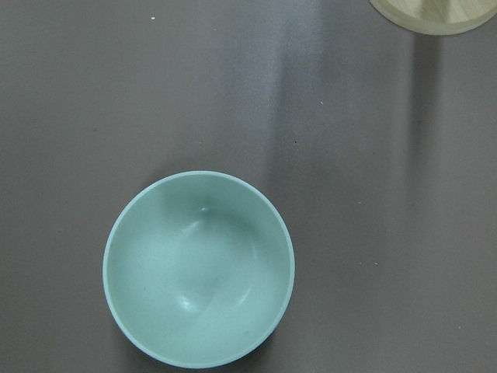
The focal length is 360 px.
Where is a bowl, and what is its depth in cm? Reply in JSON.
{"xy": [199, 264], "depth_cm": 30.3}
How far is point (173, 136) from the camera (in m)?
0.33
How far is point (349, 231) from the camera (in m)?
0.31
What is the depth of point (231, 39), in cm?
34.2
